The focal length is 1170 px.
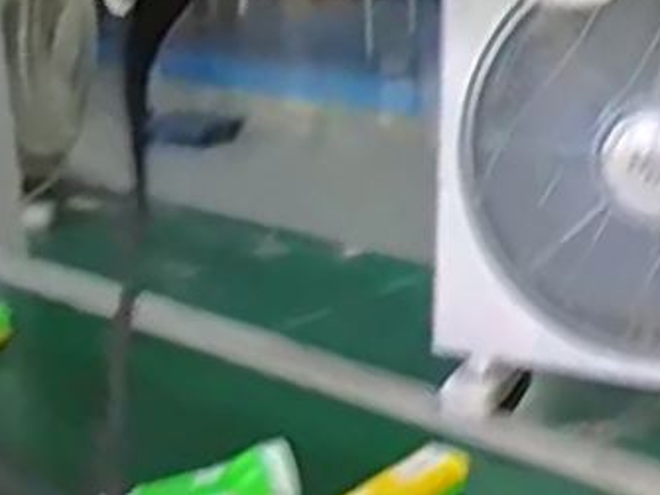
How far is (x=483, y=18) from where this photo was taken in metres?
0.94

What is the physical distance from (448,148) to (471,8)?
11.9 centimetres

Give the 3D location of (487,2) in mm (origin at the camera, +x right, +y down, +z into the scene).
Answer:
(124, -192, 928)

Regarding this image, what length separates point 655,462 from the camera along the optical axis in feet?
3.02

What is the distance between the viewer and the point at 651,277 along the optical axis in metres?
0.92

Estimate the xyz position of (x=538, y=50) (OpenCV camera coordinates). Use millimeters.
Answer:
(167, -157, 937)

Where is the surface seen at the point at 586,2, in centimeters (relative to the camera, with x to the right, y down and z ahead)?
(19.8, -18.9, 90.6)

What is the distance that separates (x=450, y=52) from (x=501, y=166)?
4.08 inches

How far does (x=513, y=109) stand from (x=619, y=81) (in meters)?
0.09

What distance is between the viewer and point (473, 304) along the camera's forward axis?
3.360 ft

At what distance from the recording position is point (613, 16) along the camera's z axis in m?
0.90

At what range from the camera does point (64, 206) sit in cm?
175.1

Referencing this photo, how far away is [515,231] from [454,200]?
6.1 centimetres

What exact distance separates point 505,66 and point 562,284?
184 millimetres

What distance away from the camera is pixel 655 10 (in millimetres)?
889

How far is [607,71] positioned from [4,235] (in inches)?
34.73

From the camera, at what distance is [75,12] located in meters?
1.67

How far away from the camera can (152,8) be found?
0.33m
